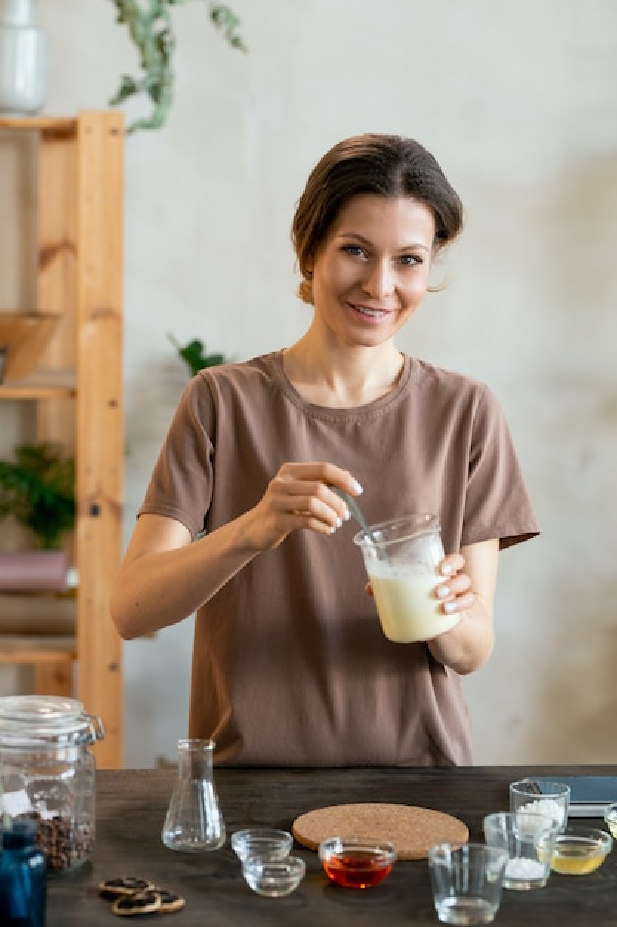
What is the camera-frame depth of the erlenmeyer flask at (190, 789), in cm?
181.7
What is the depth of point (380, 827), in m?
1.861
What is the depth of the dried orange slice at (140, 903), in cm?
166.6
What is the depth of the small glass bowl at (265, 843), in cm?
175.0
